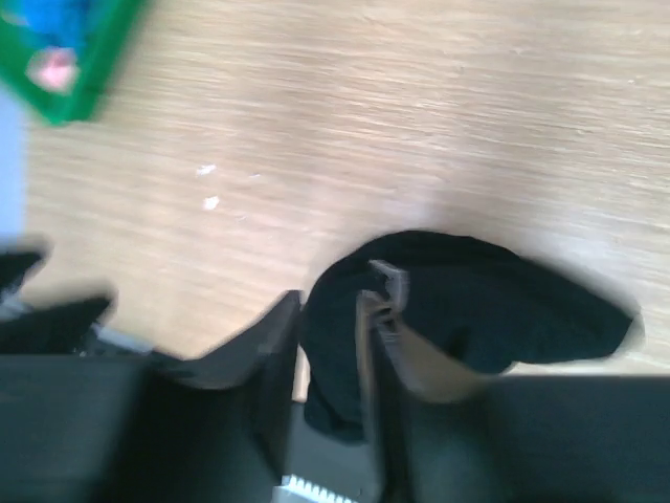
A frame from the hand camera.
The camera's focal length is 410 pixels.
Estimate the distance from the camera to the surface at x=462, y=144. 42.1cm
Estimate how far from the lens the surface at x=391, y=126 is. 44.1cm
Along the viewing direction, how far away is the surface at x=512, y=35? 39.3cm
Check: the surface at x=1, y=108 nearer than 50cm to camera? no
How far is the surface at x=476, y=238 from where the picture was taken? 42.9cm
